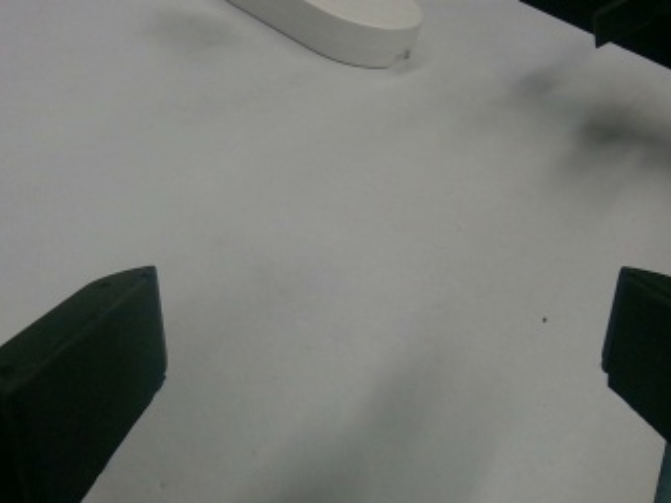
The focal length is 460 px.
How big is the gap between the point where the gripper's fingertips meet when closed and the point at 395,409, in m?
0.074

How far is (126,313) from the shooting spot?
0.246ft

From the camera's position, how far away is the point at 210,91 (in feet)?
0.890

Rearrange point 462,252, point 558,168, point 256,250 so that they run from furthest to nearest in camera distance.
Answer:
point 558,168
point 462,252
point 256,250

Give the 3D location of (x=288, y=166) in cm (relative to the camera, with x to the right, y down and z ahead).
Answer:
(-2.5, -4.5, 24.2)

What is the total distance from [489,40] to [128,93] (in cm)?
32.7

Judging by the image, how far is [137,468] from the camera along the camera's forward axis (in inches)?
5.38

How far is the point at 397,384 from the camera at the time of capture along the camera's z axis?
0.567ft

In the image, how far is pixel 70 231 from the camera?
0.186m

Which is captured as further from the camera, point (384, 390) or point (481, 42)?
point (481, 42)

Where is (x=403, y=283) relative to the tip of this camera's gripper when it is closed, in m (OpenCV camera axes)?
(0.020, 0.007, 0.093)

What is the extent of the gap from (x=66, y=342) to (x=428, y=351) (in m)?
0.147

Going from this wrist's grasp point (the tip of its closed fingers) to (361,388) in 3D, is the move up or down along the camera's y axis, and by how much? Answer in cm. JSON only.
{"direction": "down", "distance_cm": 4.3}

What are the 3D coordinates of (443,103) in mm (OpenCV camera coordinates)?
(77, -105, 323)

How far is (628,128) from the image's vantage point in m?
0.363

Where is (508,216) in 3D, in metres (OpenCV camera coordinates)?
(0.098, -0.020, 0.255)

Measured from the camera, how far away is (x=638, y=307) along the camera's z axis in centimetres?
7.8

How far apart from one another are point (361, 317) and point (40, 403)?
0.140 meters

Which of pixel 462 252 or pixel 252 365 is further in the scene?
pixel 462 252

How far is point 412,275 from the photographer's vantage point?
211mm

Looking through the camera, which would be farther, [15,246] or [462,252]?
[462,252]

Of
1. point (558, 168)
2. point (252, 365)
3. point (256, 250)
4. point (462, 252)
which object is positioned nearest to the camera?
point (252, 365)

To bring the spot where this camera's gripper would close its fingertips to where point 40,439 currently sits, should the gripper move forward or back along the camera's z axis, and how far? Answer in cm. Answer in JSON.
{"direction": "back", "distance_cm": 5.6}

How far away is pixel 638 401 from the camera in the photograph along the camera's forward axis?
7.9 cm

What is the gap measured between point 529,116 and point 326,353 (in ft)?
0.864

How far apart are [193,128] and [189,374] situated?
14.1 centimetres

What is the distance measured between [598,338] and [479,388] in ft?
0.244
